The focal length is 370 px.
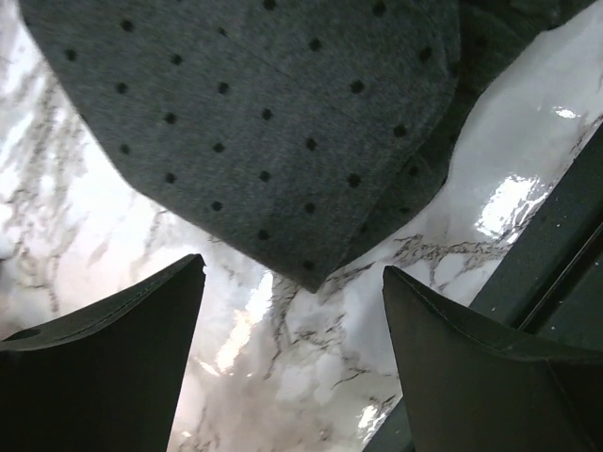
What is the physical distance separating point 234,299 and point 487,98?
0.519 feet

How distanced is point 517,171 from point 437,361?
11.5 cm

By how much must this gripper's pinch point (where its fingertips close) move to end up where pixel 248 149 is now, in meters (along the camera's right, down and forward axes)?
(-0.016, -0.052, 0.001)

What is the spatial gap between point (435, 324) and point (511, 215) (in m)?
0.103

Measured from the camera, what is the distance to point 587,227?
160 millimetres

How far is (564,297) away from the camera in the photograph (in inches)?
6.42

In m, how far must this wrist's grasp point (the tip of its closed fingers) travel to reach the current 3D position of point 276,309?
0.050

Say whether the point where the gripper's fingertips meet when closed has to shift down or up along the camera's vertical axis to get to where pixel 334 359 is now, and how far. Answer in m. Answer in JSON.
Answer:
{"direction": "down", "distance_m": 0.047}

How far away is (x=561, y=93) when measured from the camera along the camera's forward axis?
0.159 m

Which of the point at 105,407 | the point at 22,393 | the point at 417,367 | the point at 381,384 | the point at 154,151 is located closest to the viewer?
the point at 22,393

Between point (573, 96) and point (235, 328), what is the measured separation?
194 millimetres

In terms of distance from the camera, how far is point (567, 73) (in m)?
0.158

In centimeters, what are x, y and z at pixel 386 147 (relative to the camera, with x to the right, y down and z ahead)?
(3.2, -3.2, 14.1)

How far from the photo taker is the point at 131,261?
211mm

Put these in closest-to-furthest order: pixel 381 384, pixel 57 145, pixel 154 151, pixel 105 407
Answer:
pixel 105 407, pixel 154 151, pixel 381 384, pixel 57 145

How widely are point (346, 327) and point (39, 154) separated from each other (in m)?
0.209

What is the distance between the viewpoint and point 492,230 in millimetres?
168

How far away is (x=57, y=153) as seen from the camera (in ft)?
0.721

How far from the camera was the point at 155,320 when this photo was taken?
0.363ft

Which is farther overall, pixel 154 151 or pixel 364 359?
pixel 364 359

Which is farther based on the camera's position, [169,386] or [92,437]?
[169,386]

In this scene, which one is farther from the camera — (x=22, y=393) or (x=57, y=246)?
(x=57, y=246)

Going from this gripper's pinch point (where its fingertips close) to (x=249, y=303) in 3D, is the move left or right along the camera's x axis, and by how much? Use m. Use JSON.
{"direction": "left", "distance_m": 0.023}

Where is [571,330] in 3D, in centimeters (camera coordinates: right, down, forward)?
(11.9, 4.4, 16.3)

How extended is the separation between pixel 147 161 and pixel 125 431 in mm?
110

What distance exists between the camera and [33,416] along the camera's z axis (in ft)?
0.205

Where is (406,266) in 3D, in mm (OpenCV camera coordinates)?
(49, 17, 177)
